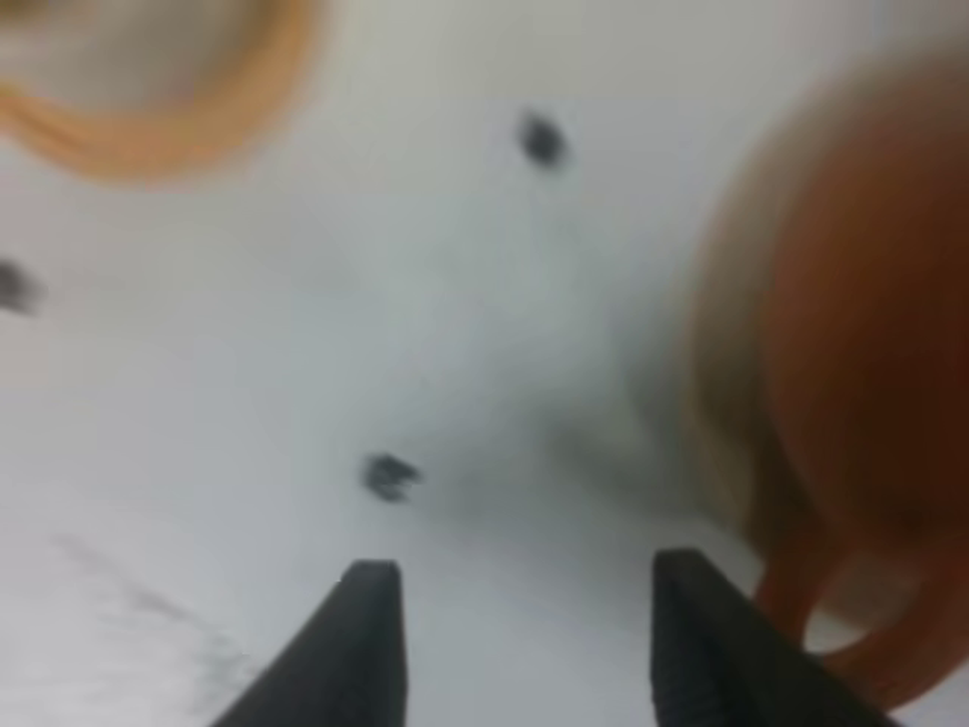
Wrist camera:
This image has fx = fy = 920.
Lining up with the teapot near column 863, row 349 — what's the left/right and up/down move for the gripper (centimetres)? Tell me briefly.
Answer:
6.8 cm to the right and 1.1 cm up, roughly.
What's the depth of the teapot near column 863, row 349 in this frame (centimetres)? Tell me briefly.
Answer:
Roughly 17.0 cm from the viewpoint.
